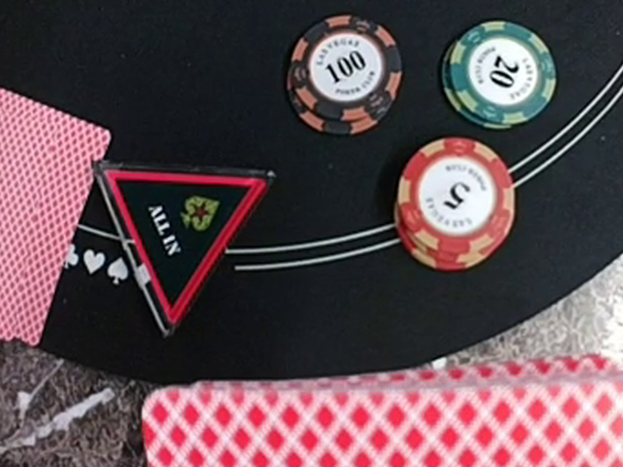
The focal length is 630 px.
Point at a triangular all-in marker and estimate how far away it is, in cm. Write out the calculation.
Location: (177, 216)
Edge pixels: (174, 329), (184, 169)
Apparent size = √((184 - 174)² + (329 - 169)²) = 160 px
Actual size ≈ 5.8 cm
Depth = focal length × actual size / apparent size = 630 × 5.8 / 160 = 22.8 cm
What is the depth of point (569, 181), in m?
0.228
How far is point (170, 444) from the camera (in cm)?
6.6
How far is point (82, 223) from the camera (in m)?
0.215
